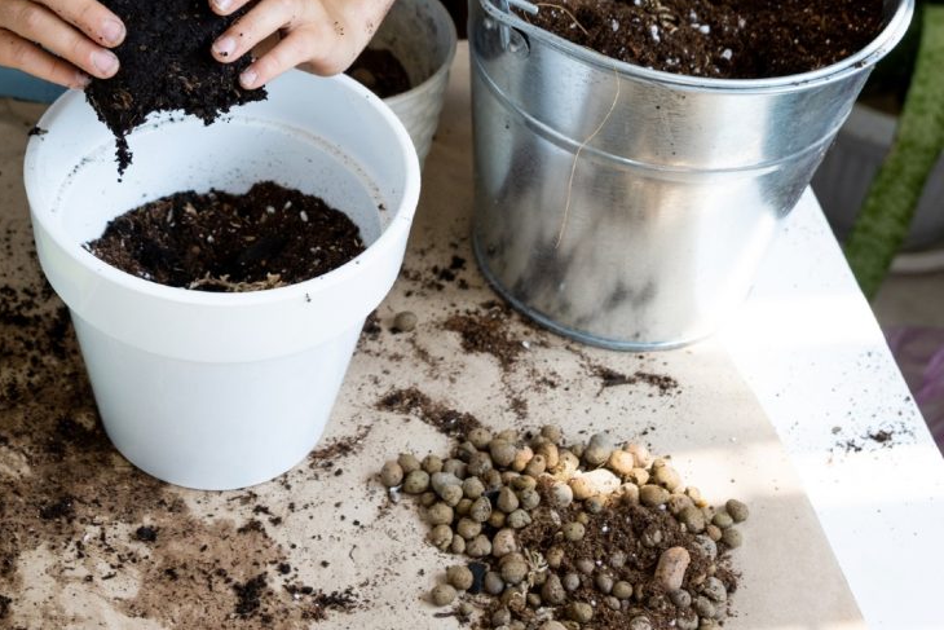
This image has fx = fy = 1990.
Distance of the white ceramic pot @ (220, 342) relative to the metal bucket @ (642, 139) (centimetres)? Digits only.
27.0
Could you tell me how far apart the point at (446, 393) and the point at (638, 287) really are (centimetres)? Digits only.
12.7
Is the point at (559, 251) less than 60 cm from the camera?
Nope
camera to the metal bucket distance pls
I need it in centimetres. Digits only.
107.7
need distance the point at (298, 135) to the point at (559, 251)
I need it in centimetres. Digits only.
16.9
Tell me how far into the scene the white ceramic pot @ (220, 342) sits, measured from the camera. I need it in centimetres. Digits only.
96.5
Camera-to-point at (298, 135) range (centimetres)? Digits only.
110.5
